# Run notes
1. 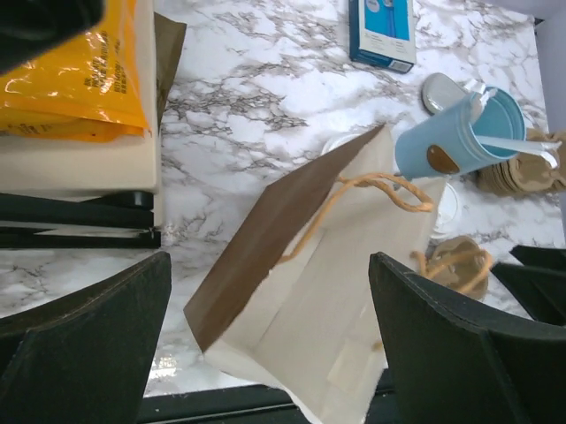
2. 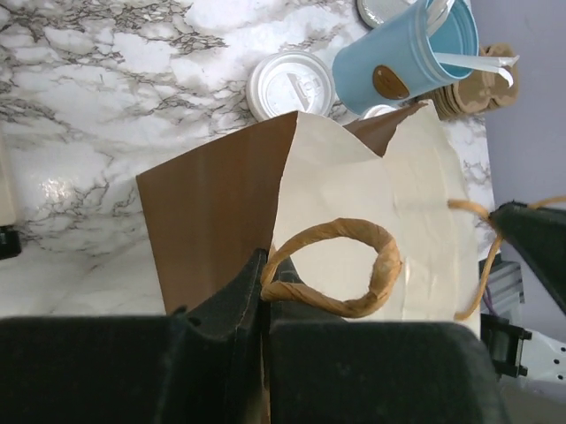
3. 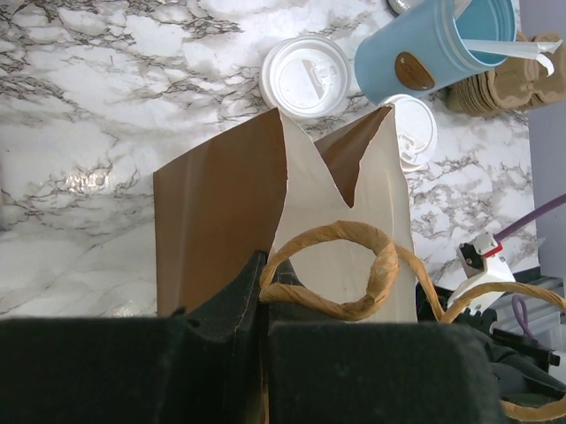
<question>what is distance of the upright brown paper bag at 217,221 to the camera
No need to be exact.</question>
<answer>0.20 meters</answer>
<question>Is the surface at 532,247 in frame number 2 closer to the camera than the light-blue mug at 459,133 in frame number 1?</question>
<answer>yep</answer>
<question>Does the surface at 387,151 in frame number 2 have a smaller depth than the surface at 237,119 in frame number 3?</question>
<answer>yep</answer>
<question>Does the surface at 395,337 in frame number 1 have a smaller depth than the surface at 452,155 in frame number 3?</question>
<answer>yep</answer>
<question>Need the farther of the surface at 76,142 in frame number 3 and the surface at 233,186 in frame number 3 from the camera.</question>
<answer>the surface at 76,142 in frame number 3</answer>
